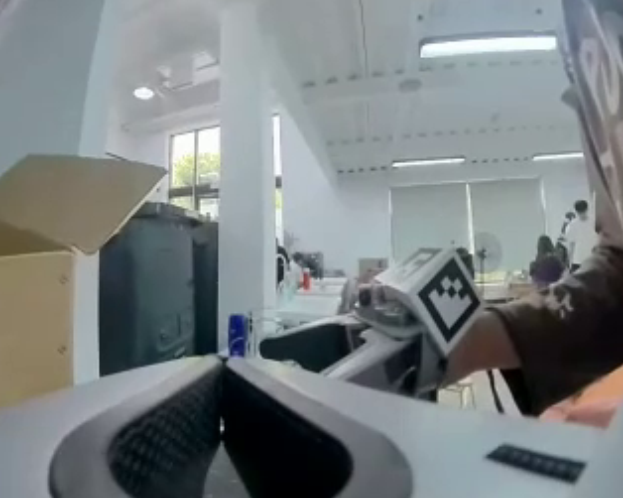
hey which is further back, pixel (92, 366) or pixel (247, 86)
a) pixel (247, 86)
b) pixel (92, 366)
a
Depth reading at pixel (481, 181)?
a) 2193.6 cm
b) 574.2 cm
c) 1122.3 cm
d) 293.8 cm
b
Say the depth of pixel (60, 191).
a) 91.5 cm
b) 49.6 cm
b
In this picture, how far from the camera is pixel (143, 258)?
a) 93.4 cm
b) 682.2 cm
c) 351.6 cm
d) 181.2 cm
a
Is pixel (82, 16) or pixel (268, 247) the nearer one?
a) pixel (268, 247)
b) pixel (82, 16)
b
